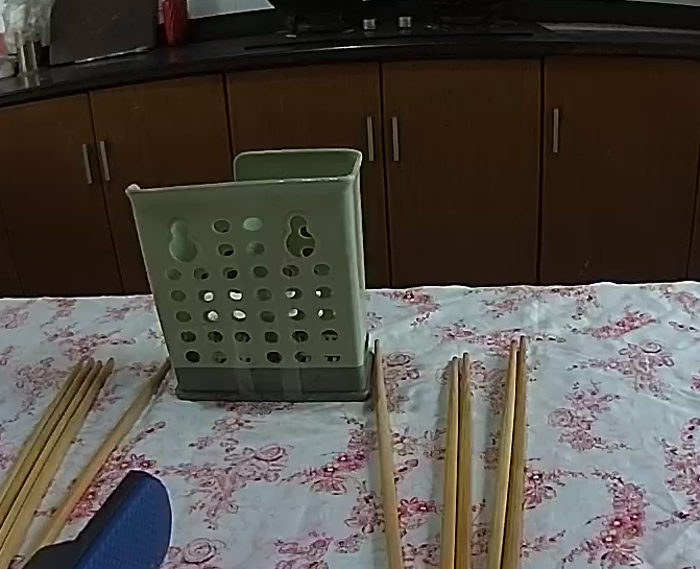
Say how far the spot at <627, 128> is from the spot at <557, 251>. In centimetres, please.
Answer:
34.9 centimetres
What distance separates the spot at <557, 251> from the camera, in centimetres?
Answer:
153.0 centimetres
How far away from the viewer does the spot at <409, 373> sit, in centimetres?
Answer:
40.9 centimetres
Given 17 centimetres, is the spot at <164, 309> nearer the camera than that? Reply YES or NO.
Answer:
NO
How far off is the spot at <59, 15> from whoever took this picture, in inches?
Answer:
74.4 inches
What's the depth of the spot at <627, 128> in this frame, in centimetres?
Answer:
138.3 centimetres
